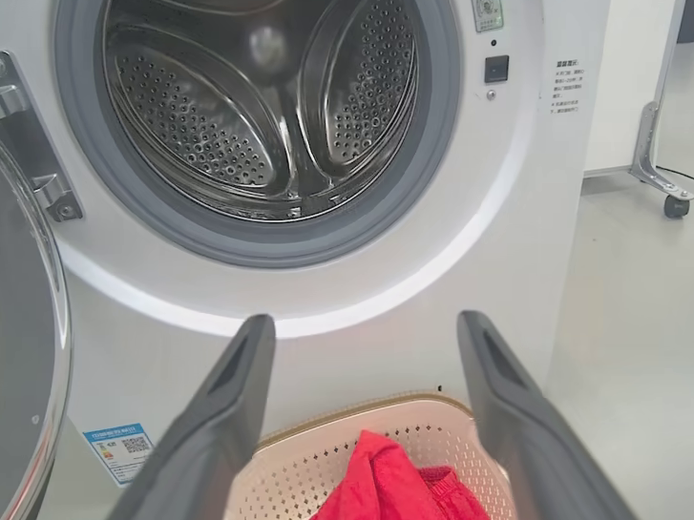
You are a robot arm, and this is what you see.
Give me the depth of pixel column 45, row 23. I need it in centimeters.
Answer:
32.8cm
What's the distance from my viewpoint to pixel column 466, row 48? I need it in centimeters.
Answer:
38.2cm
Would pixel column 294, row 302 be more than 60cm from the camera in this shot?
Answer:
No
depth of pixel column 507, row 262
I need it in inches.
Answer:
19.1in
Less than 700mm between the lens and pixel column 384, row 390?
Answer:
Yes
